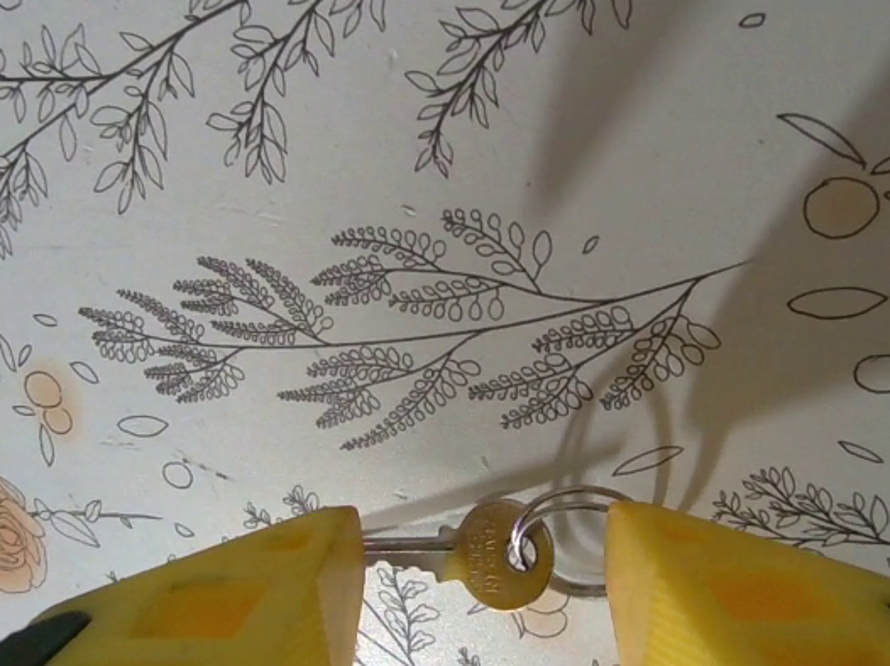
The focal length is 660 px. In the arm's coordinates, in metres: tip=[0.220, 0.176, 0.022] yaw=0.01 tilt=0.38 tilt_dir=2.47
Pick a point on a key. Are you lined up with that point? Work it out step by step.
Key: at (469, 553)
Spot straight below the gripper: (504, 500)
Gap right in the image ≈ -0.005 m
Gap up in the image ≈ -0.009 m
Image right, in the arm's axes = (cos(yaw), sin(yaw)) = (cos(0.01), sin(0.01)) = (1.000, 0.010)
Image up, in the arm's axes = (-sin(yaw), cos(yaw)) = (-0.010, 1.000)
Move = gap right × image right + gap up × image up = -0.005 × (1.000, 0.010) + (-0.009) × (-0.010, 1.000) = (-0.005, -0.009) m
Target = tip + move = (0.220, 0.176) + (-0.005, -0.009) = (0.215, 0.167) m
Length of the move = √((-0.005)² + (-0.009)²) = 0.010 m
Lined up (within 0.02 m)? 0.010 < 0.02, so yes
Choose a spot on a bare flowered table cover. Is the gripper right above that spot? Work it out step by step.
Bare flowered table cover: at (401, 201)
Spot straight below the gripper: (504, 500)
Gap right in the image ≈ -0.016 m
Gap up in the image ≈ 0.046 m
Image right, in the arm's axes = (cos(yaw), sin(yaw)) = (cos(0.01), sin(0.01)) = (1.000, 0.010)
Image up, in the arm's axes = (-sin(yaw), cos(yaw)) = (-0.010, 1.000)
Move = gap right × image right + gap up × image up = -0.016 × (1.000, 0.010) + 0.046 × (-0.010, 1.000) = (-0.016, 0.046) m
Target = tip + move = (0.220, 0.176) + (-0.016, 0.046) = (0.204, 0.222) m
Length of the move = √((-0.016)² + 0.046²) = 0.049 m
Lined up (within 0.02 m)? 0.049 ≥ 0.02, so no
